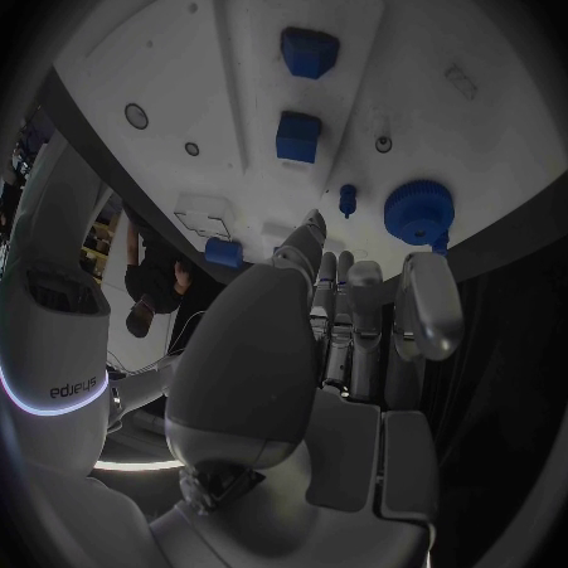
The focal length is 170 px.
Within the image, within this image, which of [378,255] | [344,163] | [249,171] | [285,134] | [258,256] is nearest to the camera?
[285,134]

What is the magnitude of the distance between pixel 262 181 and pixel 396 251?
0.176 m

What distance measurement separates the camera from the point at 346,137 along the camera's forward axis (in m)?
0.091

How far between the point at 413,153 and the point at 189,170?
0.177 metres

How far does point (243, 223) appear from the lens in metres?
0.216

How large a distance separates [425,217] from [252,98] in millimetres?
138

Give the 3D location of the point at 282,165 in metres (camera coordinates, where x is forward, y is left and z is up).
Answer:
(0.113, 0.001, 0.069)

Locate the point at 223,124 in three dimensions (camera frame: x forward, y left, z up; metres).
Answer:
(0.088, 0.039, 0.082)

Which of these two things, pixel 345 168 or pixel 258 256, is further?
pixel 258 256

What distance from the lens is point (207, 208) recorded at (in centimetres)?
17.4

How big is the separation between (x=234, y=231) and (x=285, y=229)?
3.31 inches

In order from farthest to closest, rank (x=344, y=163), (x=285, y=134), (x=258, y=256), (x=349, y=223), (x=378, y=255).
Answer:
(x=258, y=256)
(x=378, y=255)
(x=349, y=223)
(x=344, y=163)
(x=285, y=134)

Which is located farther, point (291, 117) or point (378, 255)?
point (378, 255)

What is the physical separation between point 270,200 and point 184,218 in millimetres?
111

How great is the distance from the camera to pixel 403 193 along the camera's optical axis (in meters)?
0.105

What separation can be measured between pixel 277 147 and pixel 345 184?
0.072 metres

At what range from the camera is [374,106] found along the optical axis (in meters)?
0.067

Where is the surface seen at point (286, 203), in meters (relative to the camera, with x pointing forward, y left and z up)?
(0.164, -0.002, 0.064)

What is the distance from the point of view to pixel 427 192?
0.294 ft

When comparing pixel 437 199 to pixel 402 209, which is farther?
pixel 402 209

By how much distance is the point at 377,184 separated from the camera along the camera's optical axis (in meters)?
0.115

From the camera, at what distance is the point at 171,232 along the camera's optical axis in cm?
30.9

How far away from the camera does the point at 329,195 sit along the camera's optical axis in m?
0.144
